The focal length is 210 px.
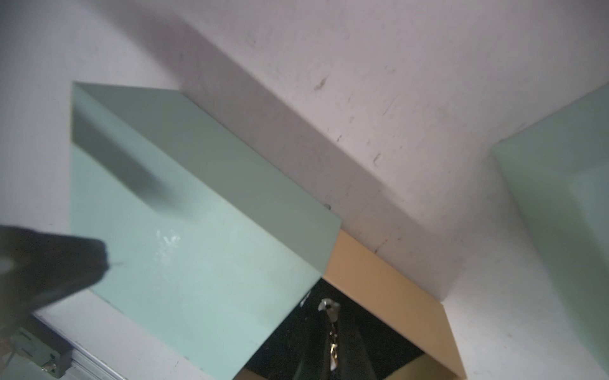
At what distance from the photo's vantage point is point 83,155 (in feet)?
0.24

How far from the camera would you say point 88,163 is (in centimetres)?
7.3

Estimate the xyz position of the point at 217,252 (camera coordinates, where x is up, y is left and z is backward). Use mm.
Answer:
(-19, 32, -73)

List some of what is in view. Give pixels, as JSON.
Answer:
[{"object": "earring", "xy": [327, 306]}]

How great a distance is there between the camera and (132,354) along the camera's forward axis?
201mm

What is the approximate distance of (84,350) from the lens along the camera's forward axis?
8.83 inches

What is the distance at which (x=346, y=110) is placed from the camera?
7.9 cm

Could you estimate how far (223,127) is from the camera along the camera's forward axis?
0.10 metres

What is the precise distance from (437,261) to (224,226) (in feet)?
0.28

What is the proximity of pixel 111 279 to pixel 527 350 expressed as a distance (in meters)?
0.19

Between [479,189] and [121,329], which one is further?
[121,329]

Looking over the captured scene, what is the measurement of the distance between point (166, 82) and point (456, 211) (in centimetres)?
13.1

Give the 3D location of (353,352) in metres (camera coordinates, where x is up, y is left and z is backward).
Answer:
(-0.045, -0.013, -0.065)

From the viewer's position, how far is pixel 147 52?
91 millimetres

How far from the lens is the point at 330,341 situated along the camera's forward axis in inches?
2.91

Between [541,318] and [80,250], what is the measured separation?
17.9 centimetres

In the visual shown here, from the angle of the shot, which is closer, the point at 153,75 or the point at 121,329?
the point at 153,75

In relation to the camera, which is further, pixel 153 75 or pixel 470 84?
pixel 153 75
